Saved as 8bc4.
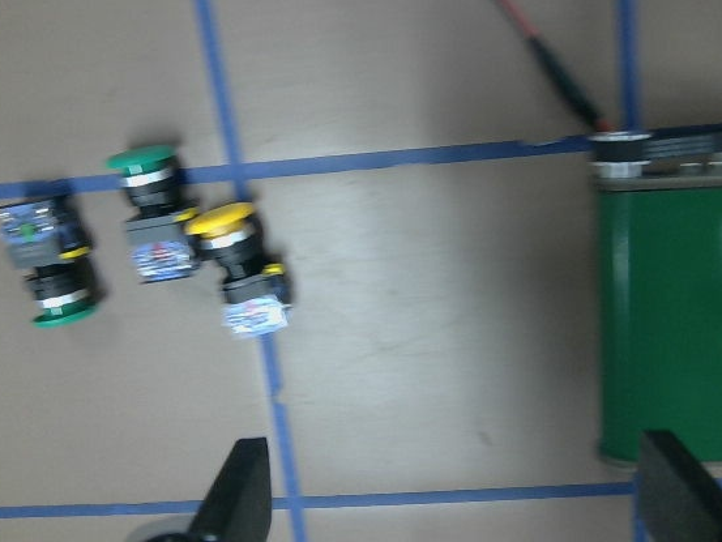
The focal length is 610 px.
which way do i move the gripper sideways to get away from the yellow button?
Right
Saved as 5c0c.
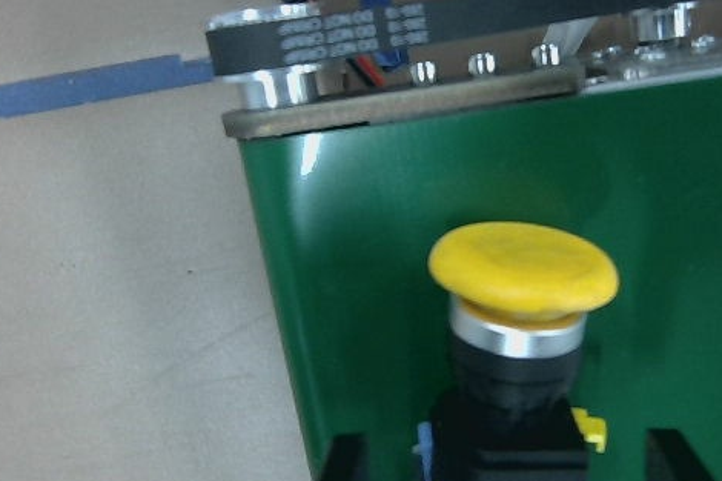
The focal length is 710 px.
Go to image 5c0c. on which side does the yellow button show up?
Right
